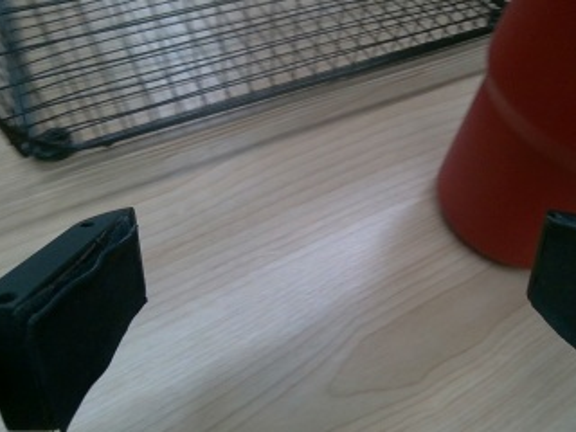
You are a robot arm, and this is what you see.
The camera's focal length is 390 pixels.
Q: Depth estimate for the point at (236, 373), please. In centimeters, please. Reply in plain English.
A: From the viewpoint of this photo, the point at (236, 373) is 14.0 cm away.
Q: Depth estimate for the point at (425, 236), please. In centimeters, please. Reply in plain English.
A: From the viewpoint of this photo, the point at (425, 236) is 17.5 cm away.
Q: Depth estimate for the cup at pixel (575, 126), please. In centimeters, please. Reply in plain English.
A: From the viewpoint of this photo, the cup at pixel (575, 126) is 10.3 cm away.
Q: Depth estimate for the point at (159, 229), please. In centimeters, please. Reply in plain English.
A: From the viewpoint of this photo, the point at (159, 229) is 17.1 cm away.
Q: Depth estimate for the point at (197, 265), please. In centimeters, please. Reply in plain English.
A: From the viewpoint of this photo, the point at (197, 265) is 16.3 cm away.
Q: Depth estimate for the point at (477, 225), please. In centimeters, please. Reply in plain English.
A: From the viewpoint of this photo, the point at (477, 225) is 15.5 cm away.
